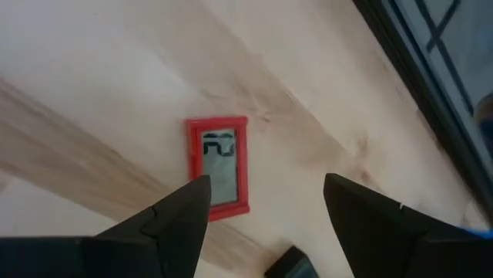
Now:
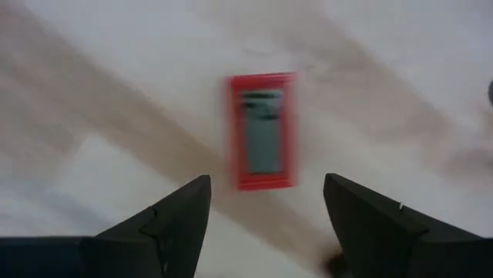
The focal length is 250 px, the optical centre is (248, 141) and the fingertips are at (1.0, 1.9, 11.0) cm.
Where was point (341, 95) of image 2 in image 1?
[276, 133]
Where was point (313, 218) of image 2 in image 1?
[258, 238]
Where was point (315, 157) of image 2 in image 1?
[260, 186]
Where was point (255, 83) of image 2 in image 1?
[213, 124]
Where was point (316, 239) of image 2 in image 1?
[259, 255]
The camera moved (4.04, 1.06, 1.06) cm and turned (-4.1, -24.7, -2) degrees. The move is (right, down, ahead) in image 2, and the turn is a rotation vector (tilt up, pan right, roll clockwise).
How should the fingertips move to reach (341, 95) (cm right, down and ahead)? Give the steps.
Match in image 1: (276, 133)
Lens distortion: small
Without the rotation = (276, 133) rotated by (4.1, 24.7, 2) degrees = (400, 115)
Disparity in x = 400 - 341 = 59 px
Pixels from centre = 400 - 248 = 152 px
Depth = (focal length × move right - pixels from centre × move ahead) / disparity = (250 × 4.04 - 152 × 1.06) / 59 = (1010 - 161.12) / 59 = 848.88 / 59 = 14.4 cm
Right of the camera = (x - centre x) × depth / focal length = (341 - 248) × 14.4 / 250 = 5.4 cm
Down from the camera = (y - centre y) × depth / focal length = (95 - 141) × 14.4 / 250 = -2.6 cm
Offset = (right, down, depth) - fingertips = (5.4, -2.6, 14.4) - (1.0, 1.9, 11.0) = (4.4, -4.5, 3.4) cm
If I closed now, would that point be between the fingertips? no
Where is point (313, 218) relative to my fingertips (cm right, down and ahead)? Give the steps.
Match in image 1: (258, 238)
Lens distortion: small
Without the rotation = (258, 238) rotated by (4.1, 24.7, 2) degrees = (370, 230)
Disparity in x = 370 - 313 = 57 px
Pixels from centre = 370 - 248 = 122 px
Depth = (focal length × move right - pixels from centre × move ahead) / disparity = (250 × 4.04 - 122 × 1.06) / 57 = (1010 - 129.32) / 57 = 880.68 / 57 = 15.5 cm
Right of the camera = (x - centre x) × depth / focal length = (313 - 248) × 15.5 / 250 = 4.0 cm
Down from the camera = (y - centre y) × depth / focal length = (218 - 141) × 15.5 / 250 = 4.8 cm
Offset = (right, down, depth) - fingertips = (4.0, 4.8, 15.5) - (1.0, 1.9, 11.0) = (3.0, 2.9, 4.5) cm
If I closed now, would that point be between the fingertips? no
